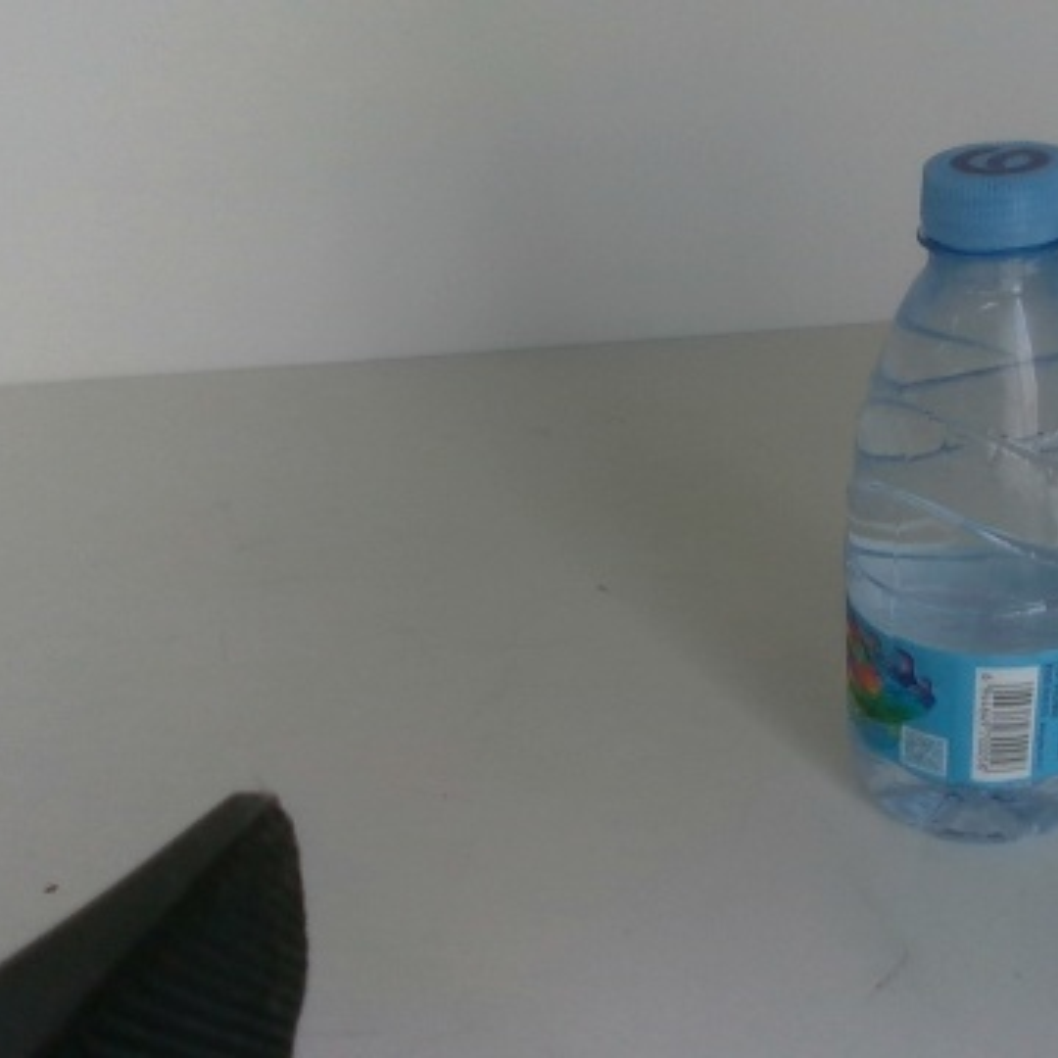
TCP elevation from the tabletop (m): 0.164
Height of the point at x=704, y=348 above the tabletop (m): 0.000
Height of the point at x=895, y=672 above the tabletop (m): 0.053
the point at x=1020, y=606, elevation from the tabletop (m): 0.076
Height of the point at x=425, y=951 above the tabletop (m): 0.000
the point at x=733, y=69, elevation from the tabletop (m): 0.125
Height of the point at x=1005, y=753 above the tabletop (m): 0.036
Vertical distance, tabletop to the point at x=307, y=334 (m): 0.016
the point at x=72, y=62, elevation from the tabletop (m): 0.145
